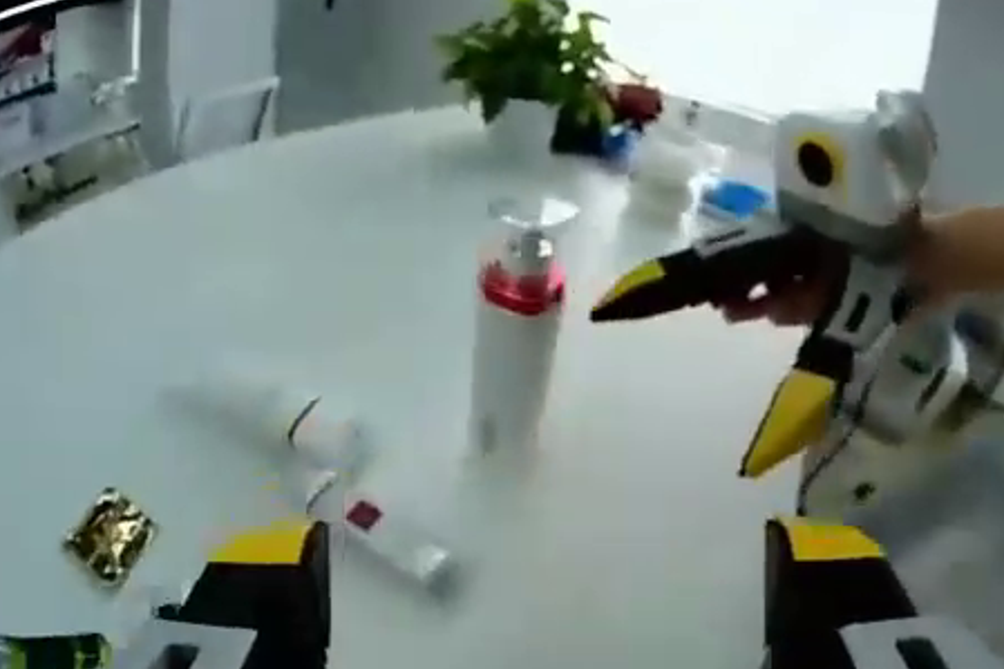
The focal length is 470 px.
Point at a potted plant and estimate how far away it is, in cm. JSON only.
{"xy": [533, 61], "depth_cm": 81.5}
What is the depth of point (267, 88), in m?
1.050
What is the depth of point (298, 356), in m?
0.362
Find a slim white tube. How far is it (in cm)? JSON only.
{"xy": [379, 531], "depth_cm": 22.0}
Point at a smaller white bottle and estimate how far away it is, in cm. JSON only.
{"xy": [273, 412], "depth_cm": 27.8}
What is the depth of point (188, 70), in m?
1.745
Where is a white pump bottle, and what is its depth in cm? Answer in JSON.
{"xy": [513, 345], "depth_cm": 24.6}
